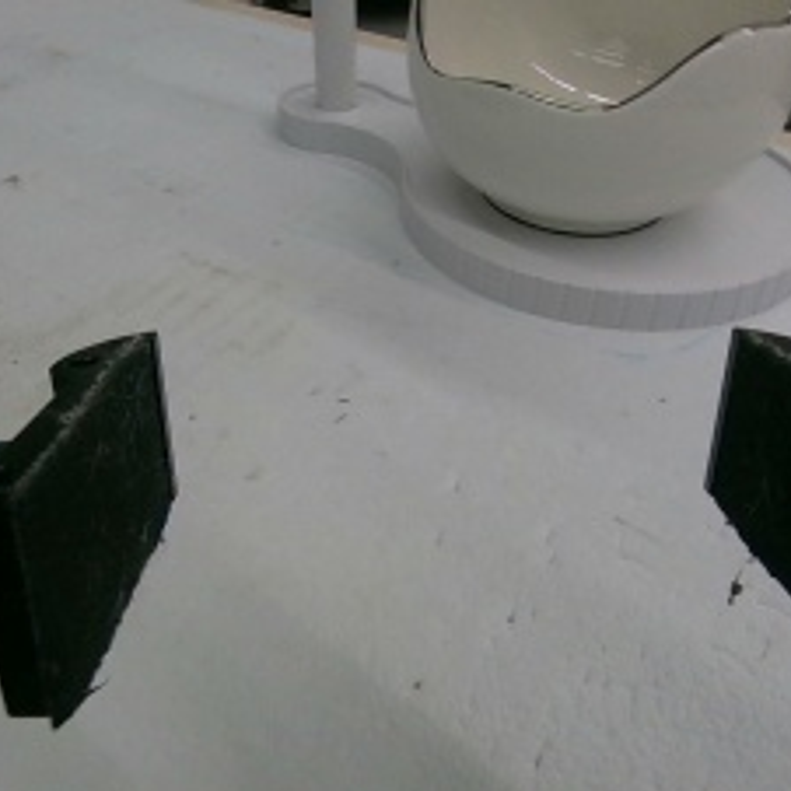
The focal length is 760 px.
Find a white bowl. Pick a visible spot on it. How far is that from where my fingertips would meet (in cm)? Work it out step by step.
Where the fingertips would meet: pixel (440, 463), depth ≈ 11.2 cm
White bowl: pixel (554, 145), depth ≈ 23.6 cm
Ahead = object depth − fingertip depth = 23.6 − 11.2 = 12.4 cm
Right of the fingertips ≈ 4.5 cm
Down from the fingertips ≈ -9.2 cm
Distance = √(ahead² + right² + down²) = √(12.4² + 4.5² + (-9.2)²) = 16.1 cm
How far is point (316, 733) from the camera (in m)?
0.16
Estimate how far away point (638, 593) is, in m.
0.18
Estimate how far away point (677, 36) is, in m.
0.28
